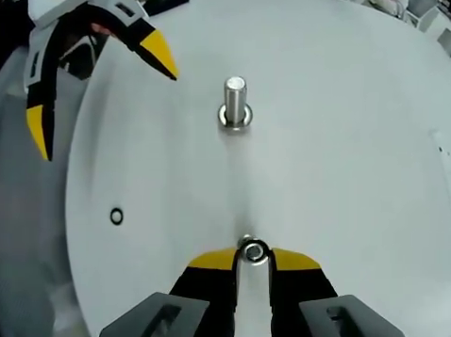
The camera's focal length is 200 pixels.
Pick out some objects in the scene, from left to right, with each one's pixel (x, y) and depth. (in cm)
- silver metal bolt: [234, 114], 18.4 cm
- silver metal bolt: [253, 252], 12.5 cm

